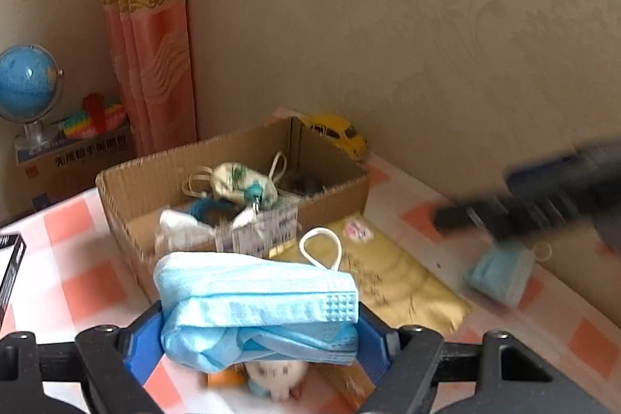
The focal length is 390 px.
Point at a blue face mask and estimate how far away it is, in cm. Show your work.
Position in the image: (231, 309)
Edge pixels: (163, 311), (357, 315)
Apparent size = √((357 − 163)² + (315 − 311)²) = 194 px
Physical size ≈ 6.4 cm
Depth = focal length × physical size / apparent size = 390 × 6.4 / 194 = 12.9 cm
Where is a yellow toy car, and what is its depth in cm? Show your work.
Position in the image: (333, 127)
Edge pixels: (316, 114), (367, 151)
Apparent size = √((367 − 316)² + (151 − 114)²) = 63 px
Physical size ≈ 8.5 cm
Depth = focal length × physical size / apparent size = 390 × 8.5 / 63 = 52.6 cm
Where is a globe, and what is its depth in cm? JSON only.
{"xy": [23, 79], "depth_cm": 80.9}
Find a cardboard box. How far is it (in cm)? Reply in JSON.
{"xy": [134, 191], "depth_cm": 38.0}
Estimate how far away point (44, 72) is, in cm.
85.2
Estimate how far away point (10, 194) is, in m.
1.106
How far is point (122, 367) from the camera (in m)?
0.079
